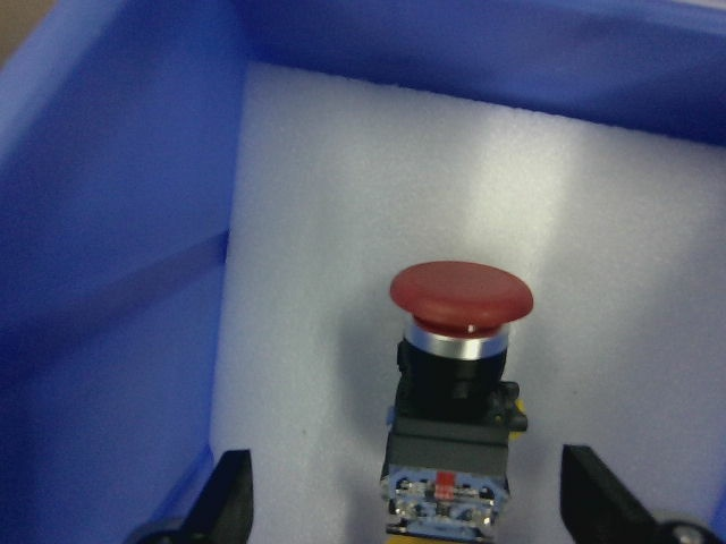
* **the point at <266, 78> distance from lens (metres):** 0.162
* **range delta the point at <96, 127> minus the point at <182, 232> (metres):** -0.044
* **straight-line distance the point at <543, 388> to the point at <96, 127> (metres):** 0.149
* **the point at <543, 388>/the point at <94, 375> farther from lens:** point at <543, 388>
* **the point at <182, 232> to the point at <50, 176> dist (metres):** 0.053
